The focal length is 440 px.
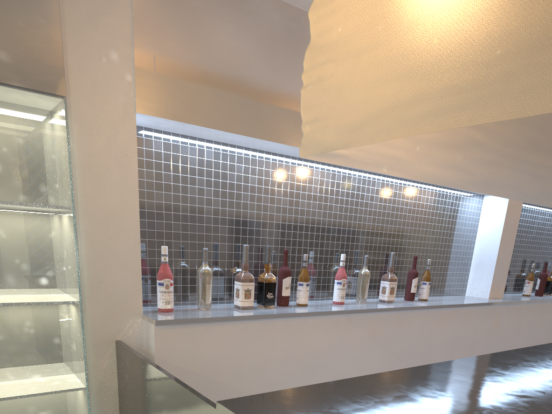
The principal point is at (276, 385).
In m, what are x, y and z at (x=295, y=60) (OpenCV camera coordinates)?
(0.05, -0.90, 1.23)

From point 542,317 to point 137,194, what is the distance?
2.17 meters

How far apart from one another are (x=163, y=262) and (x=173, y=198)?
0.68ft

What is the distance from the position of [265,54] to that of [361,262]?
2.62 ft

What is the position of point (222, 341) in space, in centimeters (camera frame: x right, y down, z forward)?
(-15, -12, 126)

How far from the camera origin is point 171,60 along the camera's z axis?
41.2 inches

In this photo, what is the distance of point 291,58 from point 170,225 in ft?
1.85

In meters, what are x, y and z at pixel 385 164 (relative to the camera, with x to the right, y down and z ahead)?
(0.19, -0.38, 0.76)

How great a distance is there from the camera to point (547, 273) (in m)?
2.69

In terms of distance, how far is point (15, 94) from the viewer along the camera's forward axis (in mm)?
895

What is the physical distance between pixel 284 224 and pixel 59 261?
76 centimetres

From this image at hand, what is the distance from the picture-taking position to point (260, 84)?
119 cm

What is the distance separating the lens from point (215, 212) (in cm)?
136

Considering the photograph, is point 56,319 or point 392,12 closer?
point 392,12

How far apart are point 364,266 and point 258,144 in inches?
23.2

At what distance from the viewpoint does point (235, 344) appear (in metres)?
1.29

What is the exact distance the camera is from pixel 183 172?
1.26m

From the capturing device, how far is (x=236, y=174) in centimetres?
136

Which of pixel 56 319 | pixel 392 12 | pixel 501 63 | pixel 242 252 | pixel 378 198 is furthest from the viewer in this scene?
pixel 378 198

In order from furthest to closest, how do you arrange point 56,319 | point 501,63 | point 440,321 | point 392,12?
point 440,321 > point 56,319 > point 392,12 > point 501,63

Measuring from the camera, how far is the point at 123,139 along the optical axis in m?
1.04

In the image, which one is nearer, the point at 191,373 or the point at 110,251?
the point at 110,251

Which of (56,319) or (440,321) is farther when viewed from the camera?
(440,321)
